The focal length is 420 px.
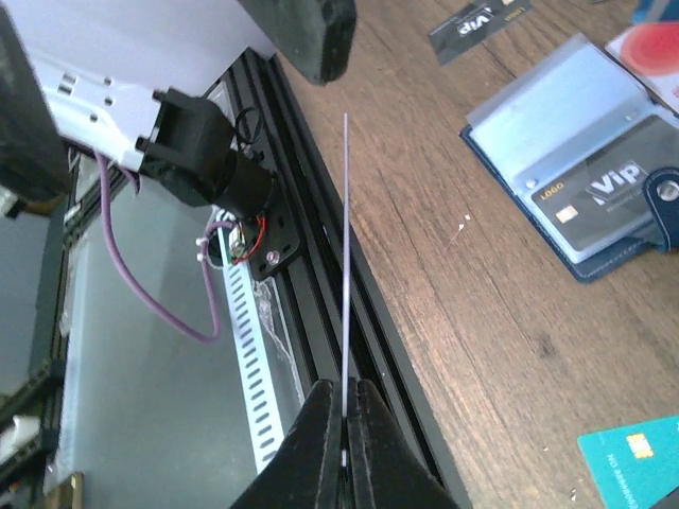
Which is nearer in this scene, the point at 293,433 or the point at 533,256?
the point at 293,433

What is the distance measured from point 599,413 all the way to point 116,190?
0.81 meters

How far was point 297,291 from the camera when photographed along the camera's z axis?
1.320 ft

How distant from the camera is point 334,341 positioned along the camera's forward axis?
1.167 feet

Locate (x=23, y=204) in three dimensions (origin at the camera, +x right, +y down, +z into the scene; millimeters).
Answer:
(-879, -141, 1147)

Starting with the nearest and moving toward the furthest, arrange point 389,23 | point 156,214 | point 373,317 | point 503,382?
1. point 503,382
2. point 373,317
3. point 389,23
4. point 156,214

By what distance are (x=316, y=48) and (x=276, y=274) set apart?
0.37 meters

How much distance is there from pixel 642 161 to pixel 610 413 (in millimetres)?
150

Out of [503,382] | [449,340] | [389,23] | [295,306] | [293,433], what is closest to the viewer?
[293,433]

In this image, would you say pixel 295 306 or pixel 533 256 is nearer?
pixel 533 256

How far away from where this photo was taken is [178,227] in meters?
0.59

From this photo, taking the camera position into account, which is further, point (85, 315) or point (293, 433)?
point (85, 315)

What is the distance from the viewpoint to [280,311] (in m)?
0.40

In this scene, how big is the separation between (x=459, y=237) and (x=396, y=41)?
0.796 feet

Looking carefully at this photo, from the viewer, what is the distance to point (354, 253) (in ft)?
1.23

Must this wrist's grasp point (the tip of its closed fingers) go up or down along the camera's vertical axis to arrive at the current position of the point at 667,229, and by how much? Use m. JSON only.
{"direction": "up", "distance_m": 0.048}

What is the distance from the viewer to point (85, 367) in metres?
0.62

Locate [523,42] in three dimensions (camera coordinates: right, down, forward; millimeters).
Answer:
(154, -175, 338)

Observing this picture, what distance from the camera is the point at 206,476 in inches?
15.49

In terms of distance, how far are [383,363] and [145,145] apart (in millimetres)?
263

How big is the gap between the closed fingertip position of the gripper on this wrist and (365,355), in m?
0.24

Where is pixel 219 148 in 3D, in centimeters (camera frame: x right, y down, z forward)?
(-10.9, -9.7, 38.0)

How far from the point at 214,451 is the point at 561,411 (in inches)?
12.25

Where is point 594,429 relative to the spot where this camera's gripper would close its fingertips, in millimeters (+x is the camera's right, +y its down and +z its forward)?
(142, 63, 133)

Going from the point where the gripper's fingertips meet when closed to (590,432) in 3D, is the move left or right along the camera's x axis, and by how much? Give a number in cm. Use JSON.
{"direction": "right", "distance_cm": 14.0}

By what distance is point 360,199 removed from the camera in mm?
393

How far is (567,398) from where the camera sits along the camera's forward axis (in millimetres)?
241
